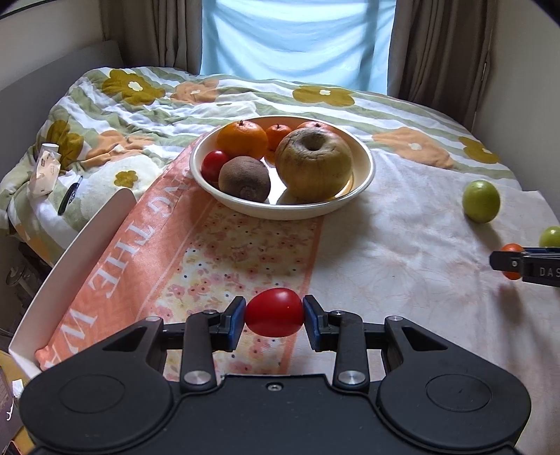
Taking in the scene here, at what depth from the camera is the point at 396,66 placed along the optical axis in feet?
3.504

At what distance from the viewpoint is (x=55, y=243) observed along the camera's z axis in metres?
0.528

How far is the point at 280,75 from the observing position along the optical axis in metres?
1.317

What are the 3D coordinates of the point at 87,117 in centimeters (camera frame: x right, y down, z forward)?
(-73.2, -49.3, 73.5)

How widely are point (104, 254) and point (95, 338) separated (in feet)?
0.264

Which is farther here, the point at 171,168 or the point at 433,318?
the point at 171,168

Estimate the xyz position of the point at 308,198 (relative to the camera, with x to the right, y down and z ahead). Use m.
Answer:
(0.031, -0.040, 0.230)

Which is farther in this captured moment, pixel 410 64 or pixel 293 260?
pixel 410 64

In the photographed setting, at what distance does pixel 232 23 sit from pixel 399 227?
1576mm

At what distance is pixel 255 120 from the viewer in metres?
0.327

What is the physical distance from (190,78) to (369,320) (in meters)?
1.459

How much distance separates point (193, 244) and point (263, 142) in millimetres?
134

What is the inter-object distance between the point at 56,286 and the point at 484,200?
43.6 centimetres

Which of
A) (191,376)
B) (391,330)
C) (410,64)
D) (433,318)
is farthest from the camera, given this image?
(410,64)

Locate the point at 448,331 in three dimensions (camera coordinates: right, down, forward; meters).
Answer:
(0.141, 0.071, 0.168)

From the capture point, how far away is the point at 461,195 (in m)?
0.283

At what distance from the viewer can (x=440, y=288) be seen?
0.195 metres

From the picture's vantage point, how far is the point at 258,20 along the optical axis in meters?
1.079

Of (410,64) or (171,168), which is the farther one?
(410,64)

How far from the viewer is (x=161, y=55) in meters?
1.121

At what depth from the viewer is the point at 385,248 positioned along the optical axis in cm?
22.4

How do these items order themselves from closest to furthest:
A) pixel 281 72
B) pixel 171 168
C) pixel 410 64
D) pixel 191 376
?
pixel 191 376
pixel 171 168
pixel 410 64
pixel 281 72

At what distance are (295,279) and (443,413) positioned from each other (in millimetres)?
164
